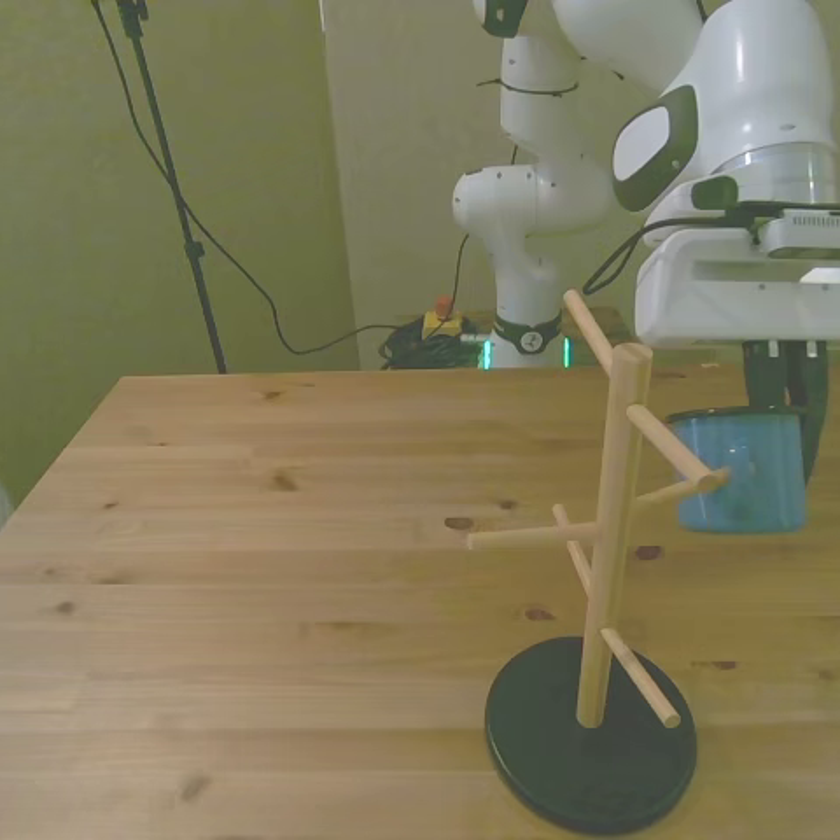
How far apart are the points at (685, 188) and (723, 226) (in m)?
0.04
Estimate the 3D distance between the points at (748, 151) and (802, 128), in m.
0.04
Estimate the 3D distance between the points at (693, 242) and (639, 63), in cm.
31.6
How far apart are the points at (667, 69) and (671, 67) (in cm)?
0.4
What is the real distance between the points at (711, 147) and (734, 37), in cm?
7.4
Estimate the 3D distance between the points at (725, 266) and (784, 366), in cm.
7.8
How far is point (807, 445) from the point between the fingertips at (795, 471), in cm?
2.0
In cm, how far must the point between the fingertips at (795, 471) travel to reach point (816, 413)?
4.1
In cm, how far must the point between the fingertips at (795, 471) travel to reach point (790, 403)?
4.6
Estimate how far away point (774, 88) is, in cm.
46.6
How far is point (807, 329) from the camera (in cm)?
46.7
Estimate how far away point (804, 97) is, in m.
0.47
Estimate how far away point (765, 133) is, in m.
0.46
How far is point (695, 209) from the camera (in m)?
0.46
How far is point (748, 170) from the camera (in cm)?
45.9
